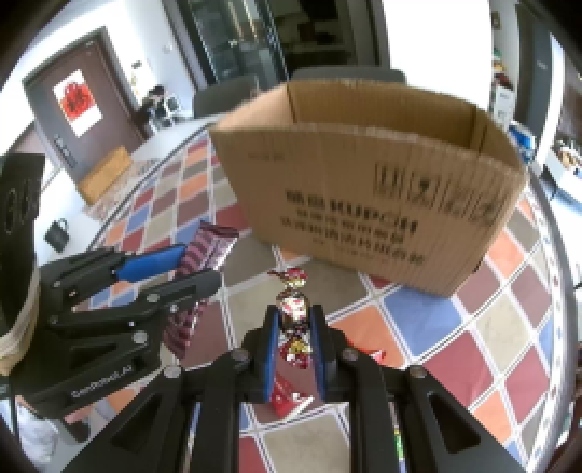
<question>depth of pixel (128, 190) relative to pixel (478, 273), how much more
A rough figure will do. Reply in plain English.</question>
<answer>33 cm more distance.</answer>
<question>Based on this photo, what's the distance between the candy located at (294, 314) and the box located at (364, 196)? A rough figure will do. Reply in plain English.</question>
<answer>It's about 9 cm.</answer>
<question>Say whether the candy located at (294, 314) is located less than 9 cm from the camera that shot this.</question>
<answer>Nope</answer>
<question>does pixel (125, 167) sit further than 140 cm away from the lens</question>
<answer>Nope</answer>
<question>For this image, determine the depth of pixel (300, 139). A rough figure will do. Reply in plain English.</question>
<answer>Depth: 12 cm.</answer>
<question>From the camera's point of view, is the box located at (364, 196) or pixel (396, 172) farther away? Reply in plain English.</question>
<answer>The box located at (364, 196) is more distant.</answer>
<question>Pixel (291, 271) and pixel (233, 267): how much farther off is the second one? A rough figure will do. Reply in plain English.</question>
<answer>Pixel (233, 267) sits 13 cm further back.</answer>
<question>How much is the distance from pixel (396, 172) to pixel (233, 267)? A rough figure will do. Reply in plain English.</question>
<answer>Around 21 cm, point to point.</answer>
